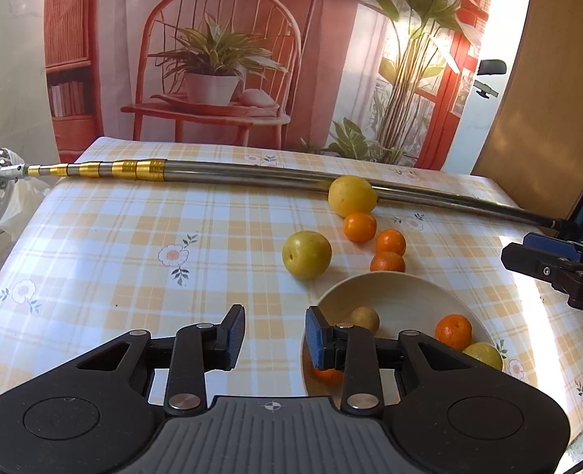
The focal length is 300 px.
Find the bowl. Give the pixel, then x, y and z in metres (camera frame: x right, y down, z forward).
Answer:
(396, 291), at (0.104, 0.052, 0.282)

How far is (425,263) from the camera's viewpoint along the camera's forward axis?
1.144 feet

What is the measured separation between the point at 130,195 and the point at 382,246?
0.311 meters

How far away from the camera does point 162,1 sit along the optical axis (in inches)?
20.14

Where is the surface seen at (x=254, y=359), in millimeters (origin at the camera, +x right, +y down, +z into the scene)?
(-28, 96, 222)

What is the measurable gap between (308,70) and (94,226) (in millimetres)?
623

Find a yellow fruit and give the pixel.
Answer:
(484, 355)

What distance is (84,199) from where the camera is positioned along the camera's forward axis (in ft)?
1.064

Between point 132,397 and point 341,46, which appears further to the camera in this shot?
point 341,46

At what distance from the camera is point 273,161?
1.558 ft

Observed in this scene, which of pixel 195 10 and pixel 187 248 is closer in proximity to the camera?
pixel 187 248

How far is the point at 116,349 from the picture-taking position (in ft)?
0.252

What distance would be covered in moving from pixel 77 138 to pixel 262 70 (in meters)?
0.586

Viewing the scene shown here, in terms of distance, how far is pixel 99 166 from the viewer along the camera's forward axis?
35.0 cm

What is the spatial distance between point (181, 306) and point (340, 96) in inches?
26.93

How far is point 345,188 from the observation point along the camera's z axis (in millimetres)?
357

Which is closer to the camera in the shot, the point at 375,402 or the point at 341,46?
the point at 375,402

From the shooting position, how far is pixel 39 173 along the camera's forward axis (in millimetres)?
334

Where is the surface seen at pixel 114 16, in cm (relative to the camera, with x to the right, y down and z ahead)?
(-43.2, -56.0, 50.9)

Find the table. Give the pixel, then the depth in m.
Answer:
(117, 250), 0.274 m
